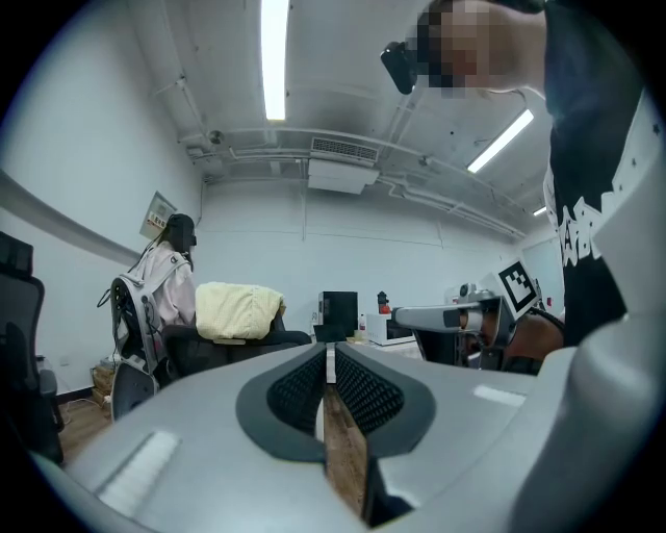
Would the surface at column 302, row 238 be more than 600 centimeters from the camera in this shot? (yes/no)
No.
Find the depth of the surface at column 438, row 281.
About 2.561 meters.
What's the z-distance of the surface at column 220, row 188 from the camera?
About 2.260 meters.
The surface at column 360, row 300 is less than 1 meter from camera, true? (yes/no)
No.
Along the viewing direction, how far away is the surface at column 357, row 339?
About 1.411 meters.
